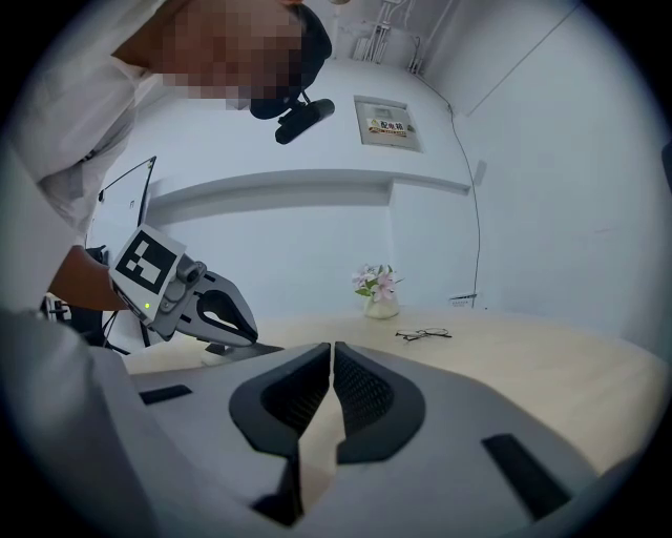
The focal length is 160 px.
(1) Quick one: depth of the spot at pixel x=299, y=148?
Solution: about 0.795 m
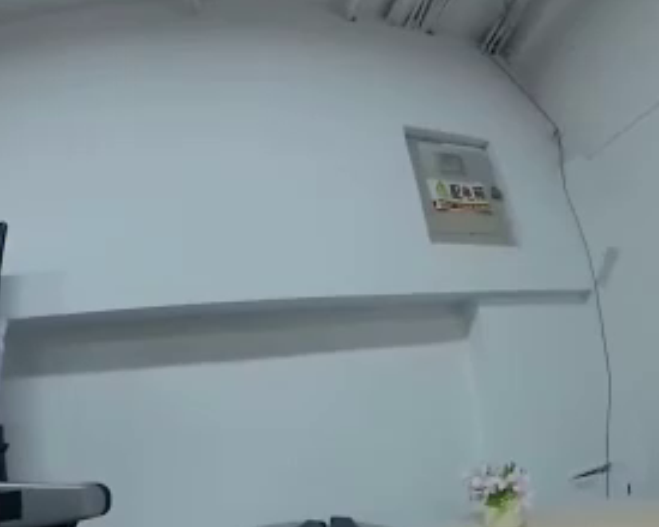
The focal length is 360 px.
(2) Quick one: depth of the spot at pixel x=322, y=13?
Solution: about 1.823 m
